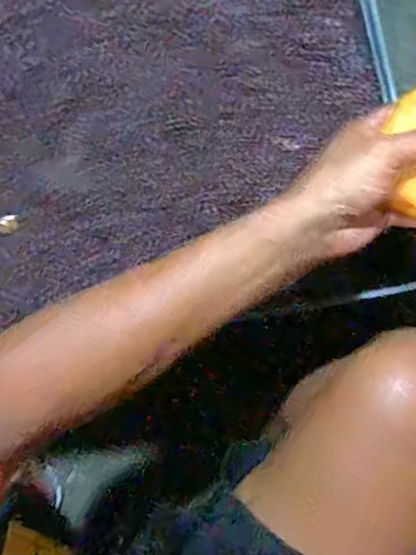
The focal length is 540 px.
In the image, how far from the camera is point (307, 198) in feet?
1.10

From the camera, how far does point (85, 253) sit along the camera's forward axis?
1.706 ft

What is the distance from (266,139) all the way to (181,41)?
14.2 centimetres

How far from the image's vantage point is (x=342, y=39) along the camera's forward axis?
54.6 centimetres

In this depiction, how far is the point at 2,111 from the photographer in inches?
21.20

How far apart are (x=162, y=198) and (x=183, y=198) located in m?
0.02

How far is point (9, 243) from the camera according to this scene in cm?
52.1

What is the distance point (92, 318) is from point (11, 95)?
0.31 meters

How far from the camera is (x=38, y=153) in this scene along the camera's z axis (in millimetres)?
535

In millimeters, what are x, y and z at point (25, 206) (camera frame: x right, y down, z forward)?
(-174, -69, 527)

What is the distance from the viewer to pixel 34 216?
52.7cm

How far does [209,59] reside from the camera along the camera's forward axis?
55.0 centimetres

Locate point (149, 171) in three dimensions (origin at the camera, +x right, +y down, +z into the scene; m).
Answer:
(-0.057, -0.105, 0.533)

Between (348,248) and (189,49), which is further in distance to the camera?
(189,49)

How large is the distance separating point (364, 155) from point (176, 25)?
323mm

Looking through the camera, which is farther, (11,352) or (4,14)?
(4,14)

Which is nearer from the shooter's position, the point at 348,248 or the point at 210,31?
the point at 348,248

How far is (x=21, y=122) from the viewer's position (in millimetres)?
539

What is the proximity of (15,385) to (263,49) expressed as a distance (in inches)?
16.06

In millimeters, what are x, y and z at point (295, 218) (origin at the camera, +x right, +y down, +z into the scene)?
(55, -38, 336)

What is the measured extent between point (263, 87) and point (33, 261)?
28.4 centimetres
